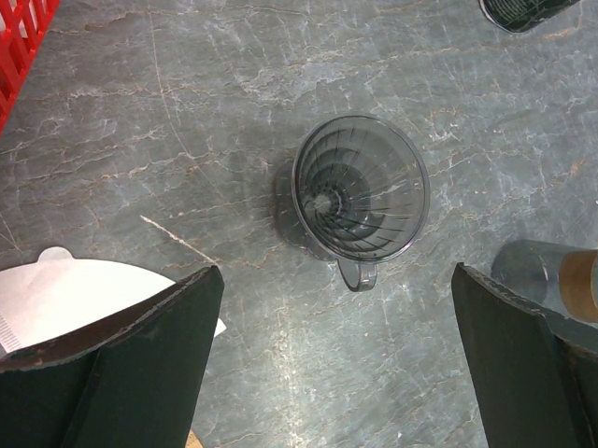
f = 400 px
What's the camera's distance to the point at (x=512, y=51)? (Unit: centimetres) 45.0 centimetres
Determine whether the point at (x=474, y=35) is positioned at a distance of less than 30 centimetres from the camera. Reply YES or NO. NO
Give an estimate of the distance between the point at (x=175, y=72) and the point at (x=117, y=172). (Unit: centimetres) 9.0 centimetres
